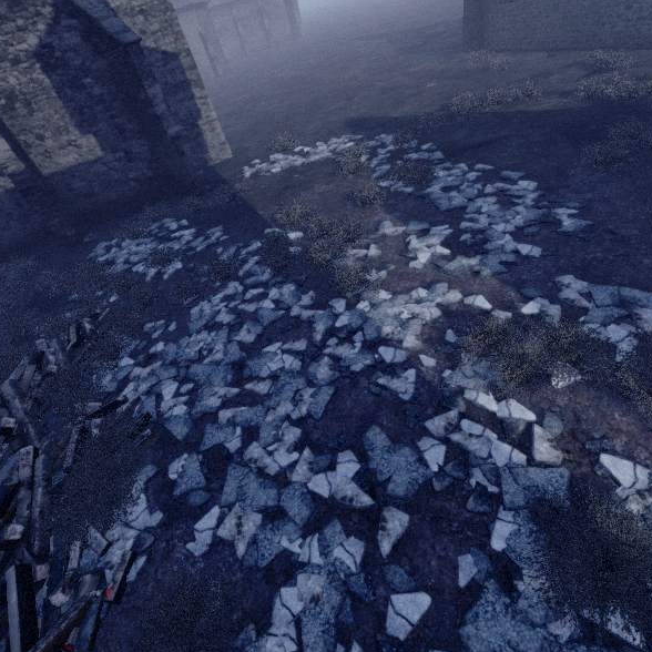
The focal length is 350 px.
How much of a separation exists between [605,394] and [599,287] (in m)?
2.10

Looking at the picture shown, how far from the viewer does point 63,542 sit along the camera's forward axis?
15.4ft

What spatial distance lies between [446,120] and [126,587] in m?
16.1

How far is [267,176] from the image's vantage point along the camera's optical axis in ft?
45.6

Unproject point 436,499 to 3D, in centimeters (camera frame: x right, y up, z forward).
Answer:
(130, -204, 410)

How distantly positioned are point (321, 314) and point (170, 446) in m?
3.47

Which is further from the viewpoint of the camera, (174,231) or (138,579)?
(174,231)

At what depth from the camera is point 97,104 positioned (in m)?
12.5

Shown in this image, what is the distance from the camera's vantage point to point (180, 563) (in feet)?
14.0

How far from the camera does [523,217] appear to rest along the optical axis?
302 inches

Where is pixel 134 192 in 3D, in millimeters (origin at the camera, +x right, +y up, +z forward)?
(-7610, 5305, 14328)

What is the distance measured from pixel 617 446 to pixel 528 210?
5.59 meters

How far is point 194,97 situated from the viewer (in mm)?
15422

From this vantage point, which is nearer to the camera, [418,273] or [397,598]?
[397,598]

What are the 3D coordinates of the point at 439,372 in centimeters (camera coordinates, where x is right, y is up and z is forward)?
(174, -71, 540)

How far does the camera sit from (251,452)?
5.06 metres

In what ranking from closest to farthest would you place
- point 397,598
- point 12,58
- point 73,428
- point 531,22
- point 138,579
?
point 397,598, point 138,579, point 73,428, point 12,58, point 531,22

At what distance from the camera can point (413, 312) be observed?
6361 mm

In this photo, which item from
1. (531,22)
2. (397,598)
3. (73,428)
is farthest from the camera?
(531,22)

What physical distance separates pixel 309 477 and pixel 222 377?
2.61m

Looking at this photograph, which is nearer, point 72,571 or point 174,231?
point 72,571

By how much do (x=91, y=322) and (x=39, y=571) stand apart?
5.20 meters

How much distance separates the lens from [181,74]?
48.7ft
